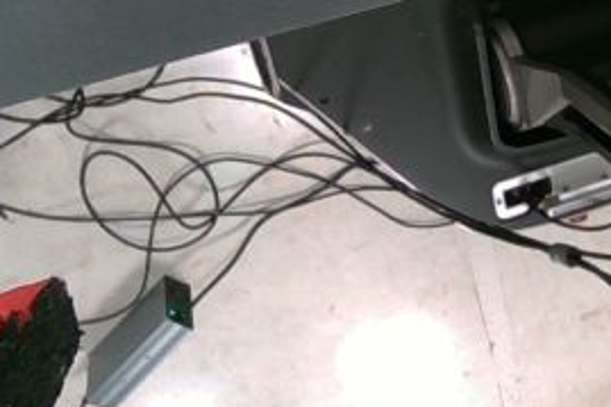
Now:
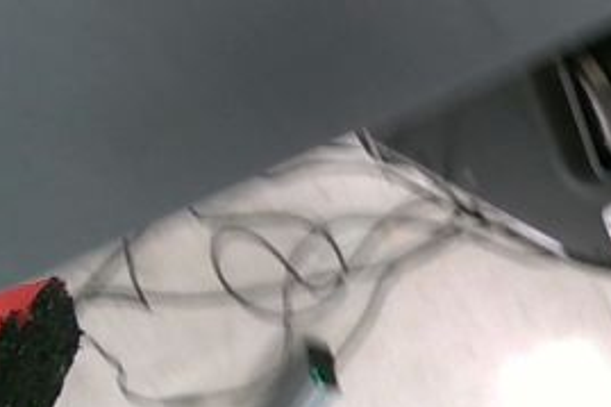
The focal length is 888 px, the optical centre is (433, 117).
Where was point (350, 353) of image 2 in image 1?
[211, 295]
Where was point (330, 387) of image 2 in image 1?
[184, 326]
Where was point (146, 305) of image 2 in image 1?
[1, 218]
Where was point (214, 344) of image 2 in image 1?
[68, 267]
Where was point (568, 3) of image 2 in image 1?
out of view
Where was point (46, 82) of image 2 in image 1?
out of view
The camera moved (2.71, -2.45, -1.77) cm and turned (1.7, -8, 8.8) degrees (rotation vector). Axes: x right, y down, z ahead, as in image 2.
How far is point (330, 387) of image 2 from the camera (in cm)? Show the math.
Same point in image 1: (184, 326)
Lens distortion: small
Without the rotation = (184, 326) rotated by (-1.7, 8, -8.8) degrees = (347, 374)
Parallax in x = 347 - 330 = 17 px
Pixels from centre = 347 - 433 = -86 px
Depth = (focal length · move right - pixels from centre · move ahead) / parallax = (888 · 2.71 - (-86) · (-1.77)) / 17 = (2406.48 - 152.22) / 17 = 2254.26 / 17 = 132.6 cm
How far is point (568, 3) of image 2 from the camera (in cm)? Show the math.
Same point in image 1: out of view, so can't triangulate
Depth ≈ 24.5 cm
